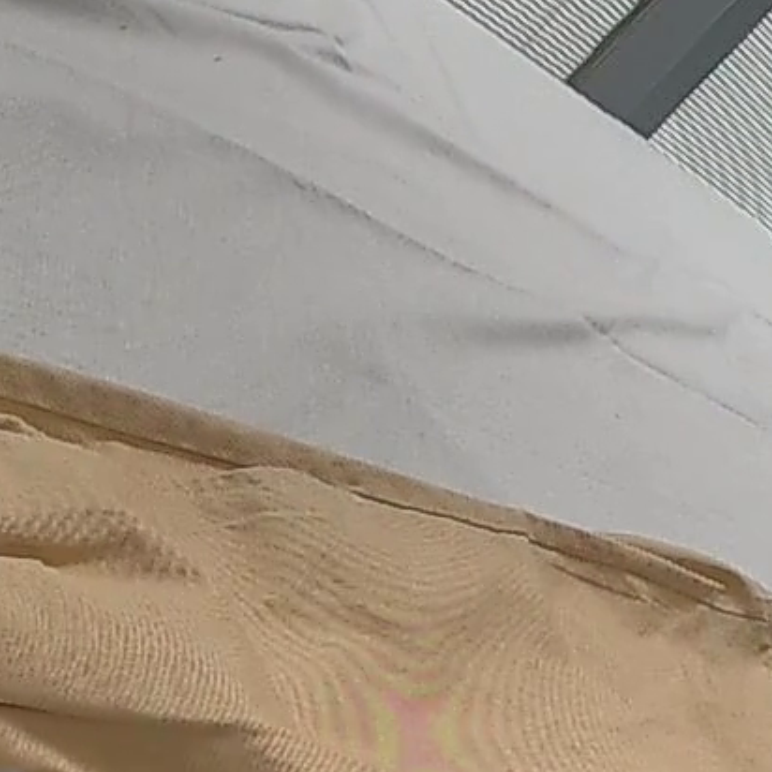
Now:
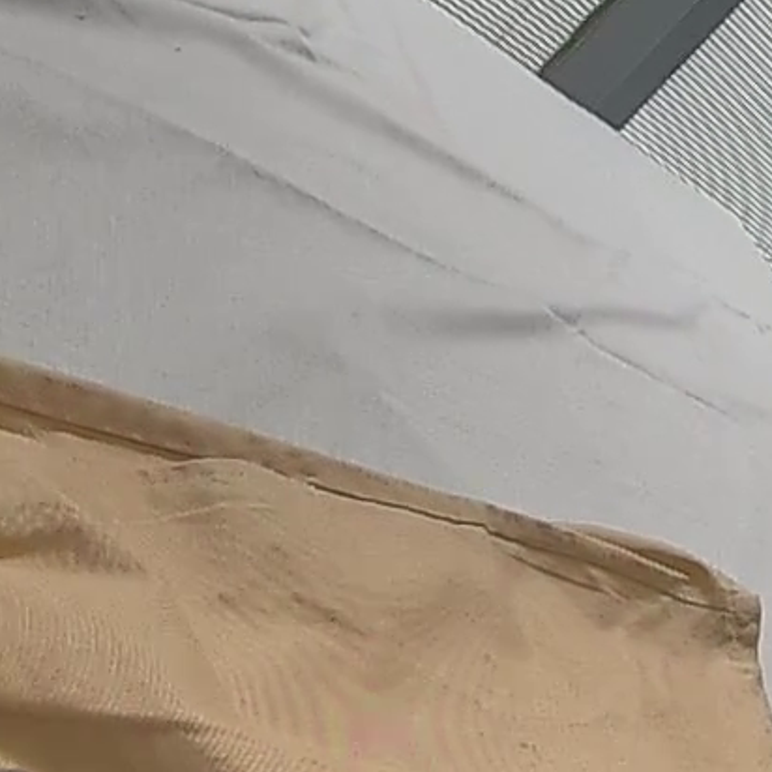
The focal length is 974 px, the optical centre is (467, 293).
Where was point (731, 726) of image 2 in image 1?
[770, 733]
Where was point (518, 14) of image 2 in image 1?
[544, 23]
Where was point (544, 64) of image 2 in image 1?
[572, 73]
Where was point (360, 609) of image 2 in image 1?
[408, 616]
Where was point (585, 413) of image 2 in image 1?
[620, 421]
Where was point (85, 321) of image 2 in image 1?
[132, 329]
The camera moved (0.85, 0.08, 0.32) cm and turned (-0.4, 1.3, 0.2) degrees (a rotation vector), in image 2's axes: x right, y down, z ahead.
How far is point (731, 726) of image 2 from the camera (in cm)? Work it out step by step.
Match in image 1: (770, 733)
Lens distortion: too large to triangulate
Depth by eye ≈ 43.4 cm
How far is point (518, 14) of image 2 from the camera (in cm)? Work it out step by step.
Match in image 1: (544, 23)
Lens distortion: small
Without the rotation = (544, 23) rotated by (0.4, -1.3, -0.2) degrees = (521, 16)
Disparity in x = 521 − 518 = 3 px, too small to triangulate
Depth by eye ≈ 143.0 cm
